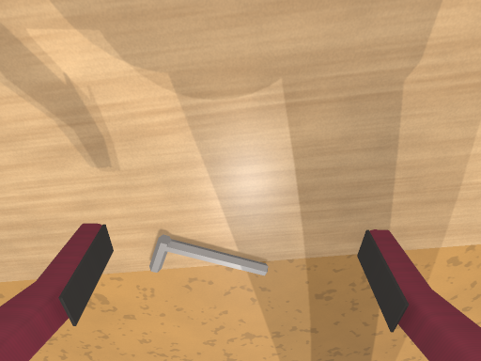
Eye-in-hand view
**Question:** would 0.009 metres of forward travel leave the gripper short of the hex key at x=202, y=254
True or false?
**Answer:** true

**Question:** lateral offset of the hex key at x=202, y=254 from the gripper fingers?
**Answer:** left: 0.018 metres

**Question:** Is pixel x=43, y=33 within 0.05 metres of the gripper's line of approach? True or false?
**Answer:** false

**Question:** please estimate depth for pixel x=23, y=249
**Answer:** 0.148 metres

